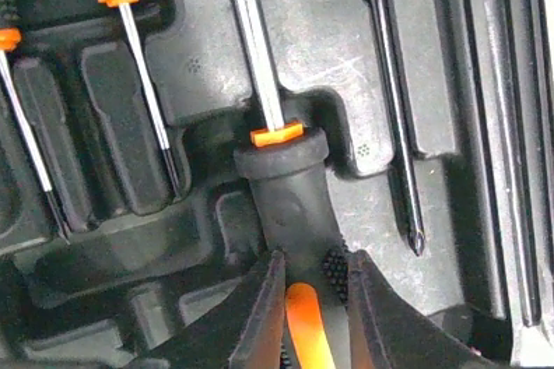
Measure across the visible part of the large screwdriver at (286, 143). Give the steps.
Real size ≈ 2.1 cm
Endpoints: (238, 151), (325, 138)
Size in the image = sqrt((325 - 238)^2 + (151 - 138)^2) = 88 px
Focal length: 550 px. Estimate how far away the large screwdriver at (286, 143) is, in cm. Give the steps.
Distance from the camera = focal length * real size / size in the image = 550 * 2.1 / 88 = 13.1 cm
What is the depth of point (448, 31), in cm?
14.3
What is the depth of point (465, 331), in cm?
17.7
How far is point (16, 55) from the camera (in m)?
0.116
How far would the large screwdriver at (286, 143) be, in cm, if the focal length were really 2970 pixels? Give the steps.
Distance from the camera = focal length * real size / size in the image = 2970 * 2.1 / 88 = 70.9 cm
